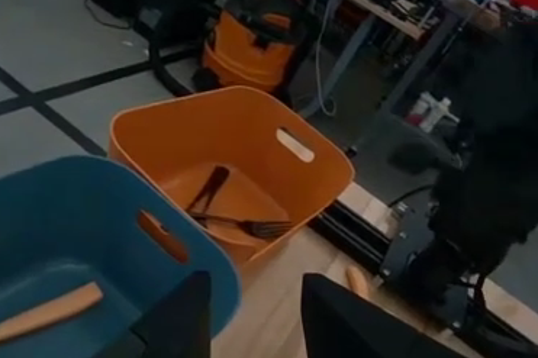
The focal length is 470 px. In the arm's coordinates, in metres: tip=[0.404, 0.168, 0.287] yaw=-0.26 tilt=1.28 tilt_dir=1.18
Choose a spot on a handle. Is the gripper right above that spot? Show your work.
Handle: pixel (81, 299)
Where the gripper would land: below the image
Offset right in the image ≈ -0.034 m
Offset up in the image ≈ 0.206 m
Image right, in the arm's axes = (cos(yaw), sin(yaw)) = (cos(-0.26), sin(-0.26)) = (0.966, -0.257)
Image up, in the arm's axes = (-sin(yaw), cos(yaw)) = (0.257, 0.966)
Move = offset right × image right + offset up × image up = -0.034 × (0.966, -0.257) + 0.206 × (0.257, 0.966) = (0.020, 0.208) m
Goal = tip + move = (0.404, 0.168) + (0.020, 0.208) = (0.424, 0.376) m
Length of the move = √(0.020² + 0.208²) = 0.209 m
Lined up (within 0.02 m)? 0.209 ≥ 0.02, so no
